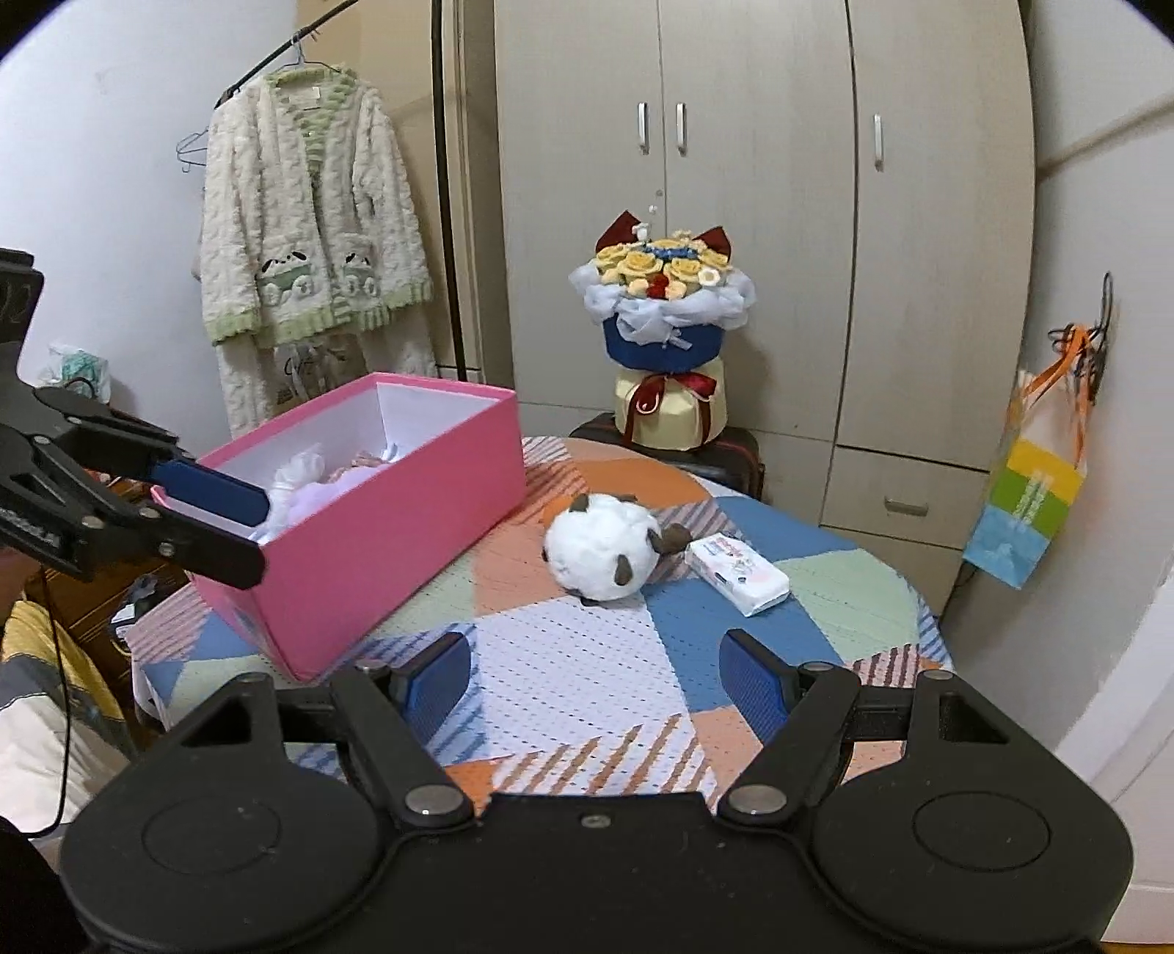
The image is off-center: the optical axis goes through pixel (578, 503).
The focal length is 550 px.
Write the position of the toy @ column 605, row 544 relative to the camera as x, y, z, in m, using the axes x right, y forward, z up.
0.008, 0.363, -0.017
